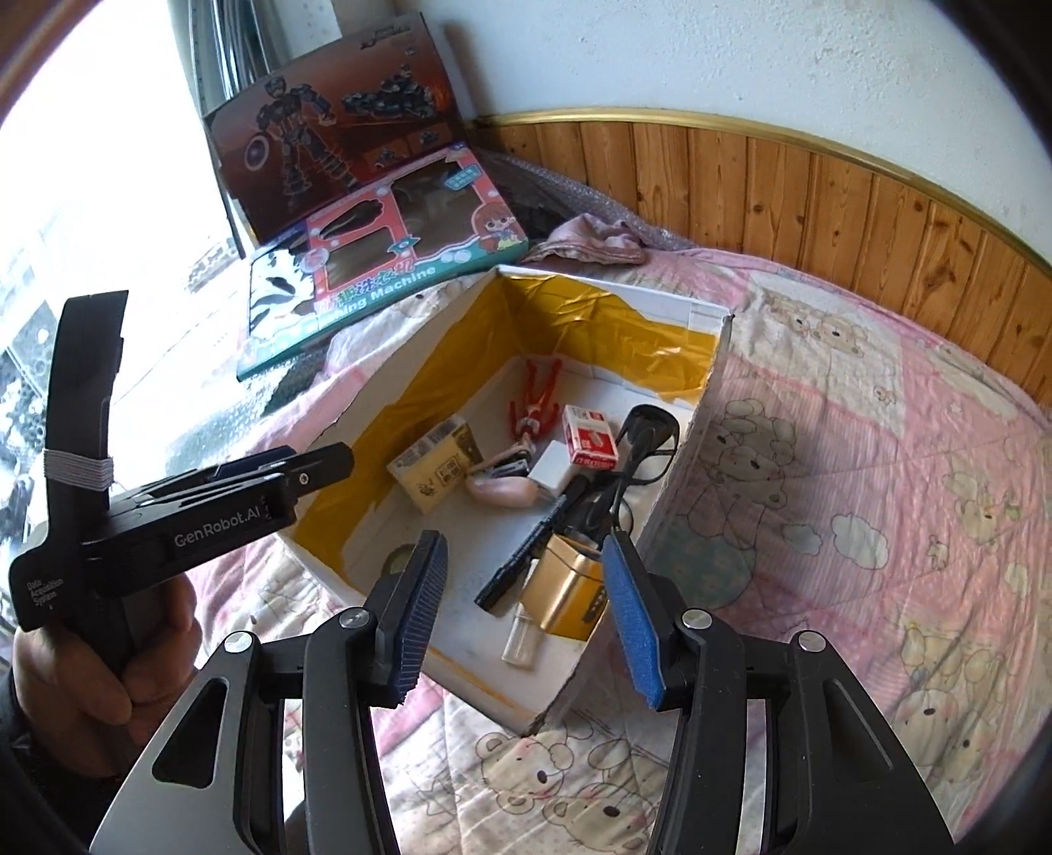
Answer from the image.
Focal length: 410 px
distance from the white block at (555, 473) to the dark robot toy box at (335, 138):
0.706 m
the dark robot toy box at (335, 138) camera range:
0.531 m
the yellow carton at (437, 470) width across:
0.075 m
